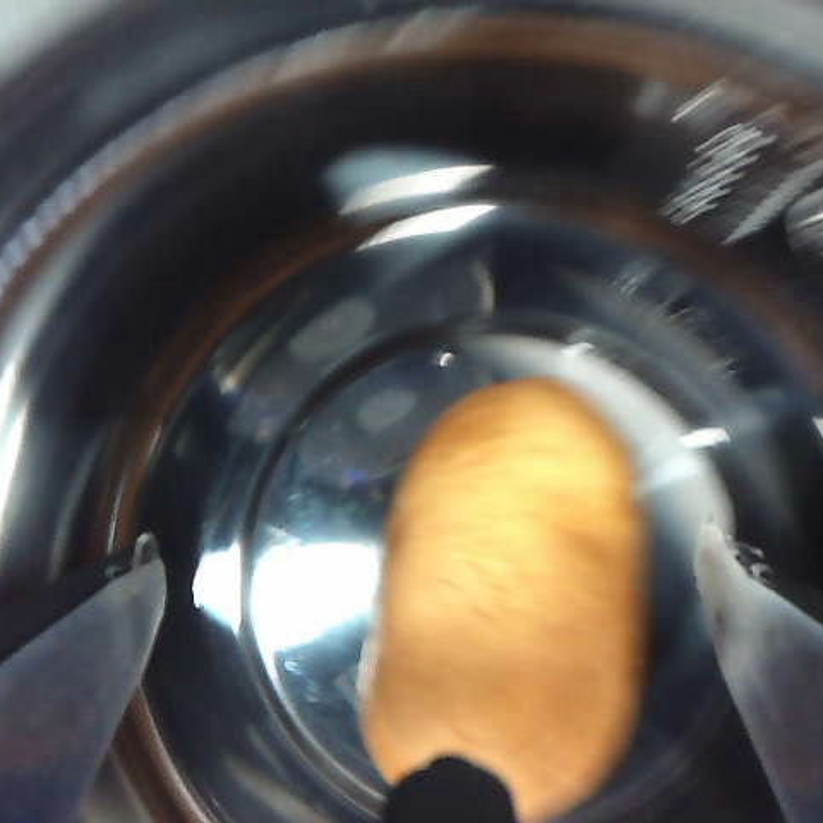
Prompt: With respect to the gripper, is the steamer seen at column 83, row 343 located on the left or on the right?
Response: left

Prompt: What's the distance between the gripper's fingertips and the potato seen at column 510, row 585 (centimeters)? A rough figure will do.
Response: about 2 centimeters

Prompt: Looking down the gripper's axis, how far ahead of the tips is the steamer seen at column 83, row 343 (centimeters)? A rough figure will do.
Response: about 4 centimeters

